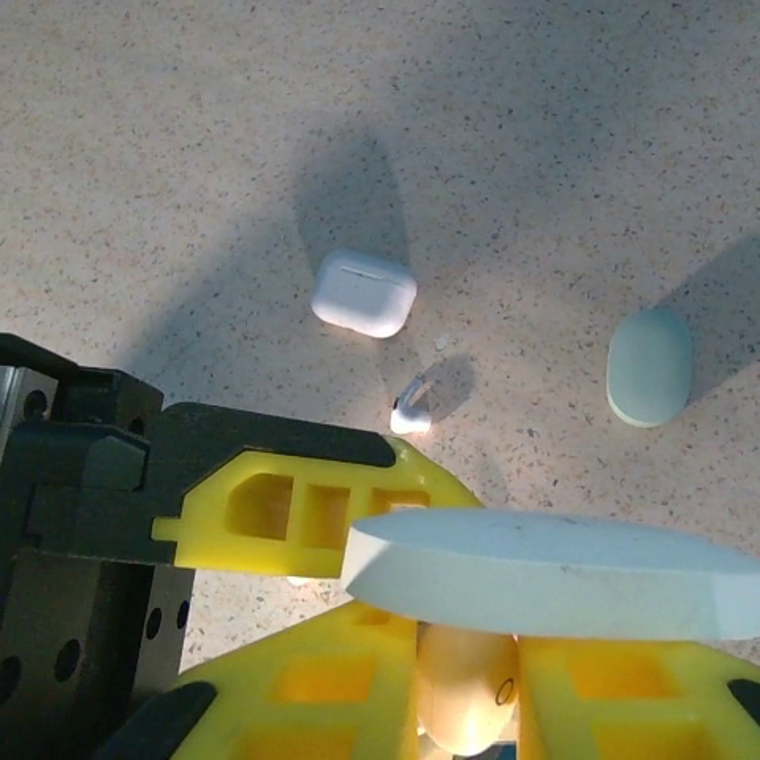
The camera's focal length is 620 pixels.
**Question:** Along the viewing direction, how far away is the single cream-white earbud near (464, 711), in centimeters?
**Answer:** 8.1 cm

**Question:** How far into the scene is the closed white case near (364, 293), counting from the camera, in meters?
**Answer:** 0.349 m

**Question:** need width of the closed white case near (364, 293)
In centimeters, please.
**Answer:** 5.7 cm

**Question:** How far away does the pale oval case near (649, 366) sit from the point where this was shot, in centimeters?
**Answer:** 30.6 cm

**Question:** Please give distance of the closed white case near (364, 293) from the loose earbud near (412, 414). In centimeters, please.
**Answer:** 7.3 cm

